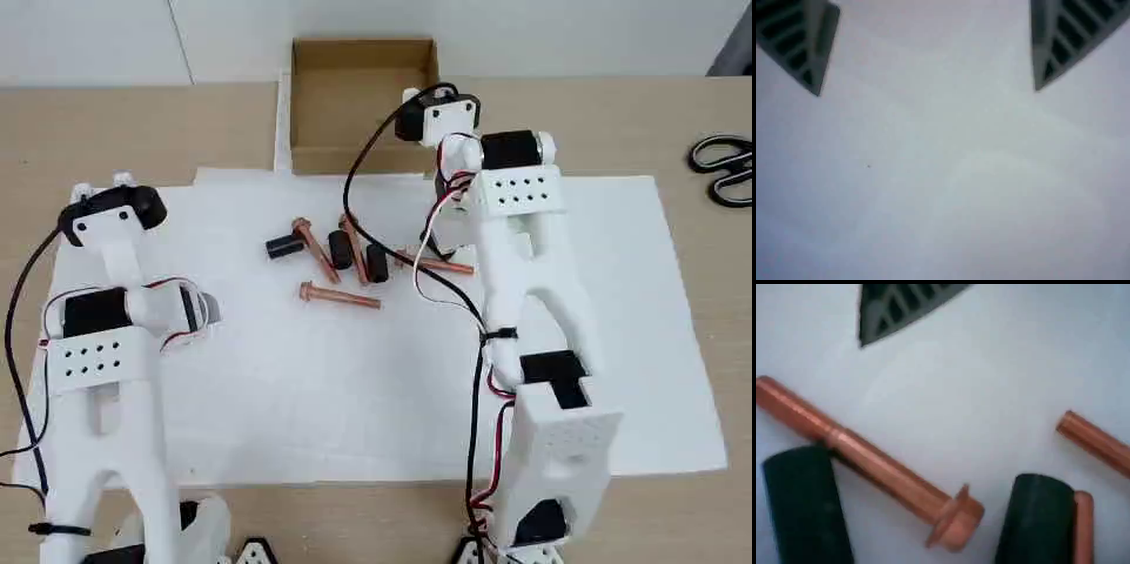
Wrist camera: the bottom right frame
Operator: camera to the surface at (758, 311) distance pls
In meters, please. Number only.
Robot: 0.169
